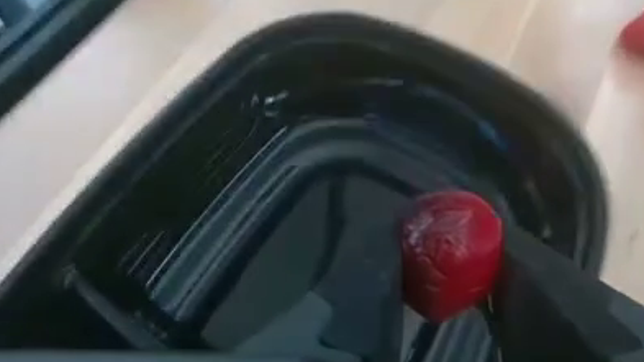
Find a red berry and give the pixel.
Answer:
[449, 253]

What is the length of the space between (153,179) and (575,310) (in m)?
0.170

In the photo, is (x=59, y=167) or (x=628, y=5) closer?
(x=59, y=167)

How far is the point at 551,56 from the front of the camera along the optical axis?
26.2 centimetres

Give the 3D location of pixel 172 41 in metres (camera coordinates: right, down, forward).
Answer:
(-0.072, -0.069, 0.272)

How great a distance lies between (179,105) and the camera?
21.2 cm

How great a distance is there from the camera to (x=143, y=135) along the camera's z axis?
20.8 centimetres

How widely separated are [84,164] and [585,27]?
0.257 m

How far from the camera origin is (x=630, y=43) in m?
0.265

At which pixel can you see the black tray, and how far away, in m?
(531, 146), 0.196 m

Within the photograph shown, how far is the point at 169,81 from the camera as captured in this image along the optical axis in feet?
0.854

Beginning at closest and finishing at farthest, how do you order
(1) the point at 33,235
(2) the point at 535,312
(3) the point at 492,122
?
(2) the point at 535,312, (3) the point at 492,122, (1) the point at 33,235

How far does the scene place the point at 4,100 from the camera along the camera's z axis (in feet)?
0.844

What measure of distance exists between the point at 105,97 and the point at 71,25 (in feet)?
0.151

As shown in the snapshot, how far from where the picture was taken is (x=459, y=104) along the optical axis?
20.5cm

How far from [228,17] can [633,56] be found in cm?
21.3

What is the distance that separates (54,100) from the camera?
0.257 meters

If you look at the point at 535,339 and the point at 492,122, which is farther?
the point at 492,122

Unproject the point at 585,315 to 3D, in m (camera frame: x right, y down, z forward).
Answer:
(0.033, 0.017, 0.064)
